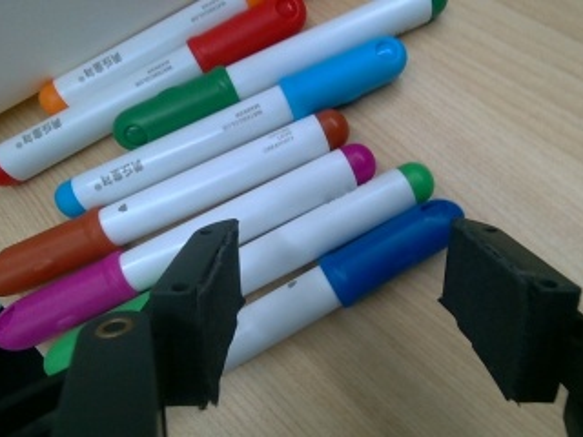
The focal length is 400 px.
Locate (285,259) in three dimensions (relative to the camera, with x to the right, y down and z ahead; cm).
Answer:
(-0.2, 1.3, 12.5)

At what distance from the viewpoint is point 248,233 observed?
0.424 ft

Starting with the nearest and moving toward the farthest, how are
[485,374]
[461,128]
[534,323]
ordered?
1. [534,323]
2. [485,374]
3. [461,128]

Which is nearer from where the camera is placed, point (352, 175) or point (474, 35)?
point (352, 175)

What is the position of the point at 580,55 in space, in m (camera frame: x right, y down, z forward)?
(0.109, -0.062, 0.143)

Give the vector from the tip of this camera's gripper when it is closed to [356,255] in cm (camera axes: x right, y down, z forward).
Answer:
(0.6, 0.5, 0.8)

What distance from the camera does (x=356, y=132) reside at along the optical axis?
0.147m

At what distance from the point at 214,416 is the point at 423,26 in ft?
0.533

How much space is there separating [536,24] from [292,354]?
0.155 meters

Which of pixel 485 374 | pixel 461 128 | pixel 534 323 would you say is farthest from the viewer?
pixel 461 128

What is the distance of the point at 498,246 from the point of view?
0.077 m

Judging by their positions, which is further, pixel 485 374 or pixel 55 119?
pixel 55 119

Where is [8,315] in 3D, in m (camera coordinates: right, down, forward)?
(-0.090, 0.031, 0.130)

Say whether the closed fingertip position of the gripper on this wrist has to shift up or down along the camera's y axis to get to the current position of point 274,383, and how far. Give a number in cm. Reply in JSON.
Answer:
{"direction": "down", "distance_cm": 4.6}

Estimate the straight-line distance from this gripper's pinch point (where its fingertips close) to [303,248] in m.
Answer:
0.017

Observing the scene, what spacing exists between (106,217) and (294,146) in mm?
66

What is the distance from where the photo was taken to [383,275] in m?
0.120

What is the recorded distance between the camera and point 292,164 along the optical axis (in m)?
0.134

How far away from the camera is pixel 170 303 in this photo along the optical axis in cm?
6.6

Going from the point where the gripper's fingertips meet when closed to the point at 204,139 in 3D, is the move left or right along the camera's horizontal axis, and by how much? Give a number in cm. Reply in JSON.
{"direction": "left", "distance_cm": 4.3}

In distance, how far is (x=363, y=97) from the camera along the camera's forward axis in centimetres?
15.0

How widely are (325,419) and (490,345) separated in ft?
0.215

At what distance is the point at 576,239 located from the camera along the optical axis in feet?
0.412

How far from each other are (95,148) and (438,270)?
13.5 centimetres

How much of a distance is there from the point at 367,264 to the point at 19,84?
5.54 inches

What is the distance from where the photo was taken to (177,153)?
0.137 metres

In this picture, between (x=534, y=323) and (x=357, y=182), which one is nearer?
(x=534, y=323)
